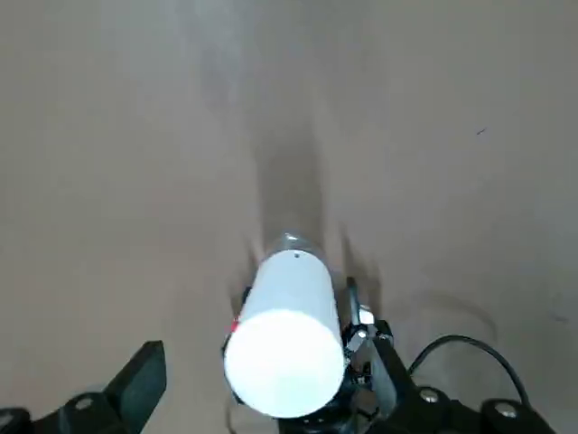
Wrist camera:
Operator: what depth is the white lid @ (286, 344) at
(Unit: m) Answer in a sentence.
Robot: The white lid @ (286, 344) lies at roughly 0.162 m from the camera.
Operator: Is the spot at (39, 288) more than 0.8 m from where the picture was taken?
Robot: No
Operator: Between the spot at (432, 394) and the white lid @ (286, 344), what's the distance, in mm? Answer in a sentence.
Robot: From the spot at (432, 394) to the white lid @ (286, 344) it is 78 mm.
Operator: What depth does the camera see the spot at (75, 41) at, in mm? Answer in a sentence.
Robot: Measured from the camera, the spot at (75, 41) is 318 mm away.
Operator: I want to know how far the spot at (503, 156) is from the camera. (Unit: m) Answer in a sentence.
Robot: Measured from the camera, the spot at (503, 156) is 0.320 m away.
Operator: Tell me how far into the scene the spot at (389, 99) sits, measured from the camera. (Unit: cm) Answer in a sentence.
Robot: The distance between the lens and the spot at (389, 99) is 31.5 cm.
